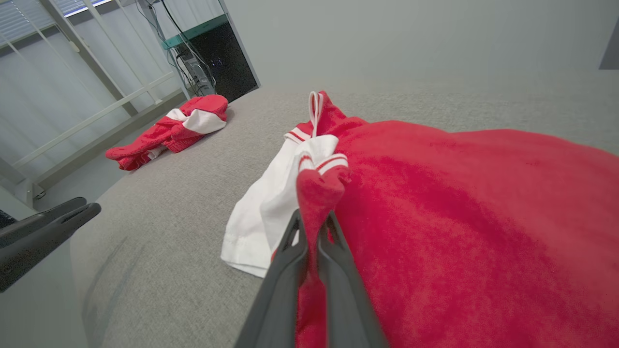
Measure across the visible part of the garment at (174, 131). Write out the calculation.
True size ≈ 20.6 cm
Endpoints: (118, 162), (227, 102)
Size in the image = √((227 − 118)² + (162 − 102)²) = 124 px
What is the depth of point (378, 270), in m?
0.10
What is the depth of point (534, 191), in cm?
9.8
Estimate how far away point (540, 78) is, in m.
0.22
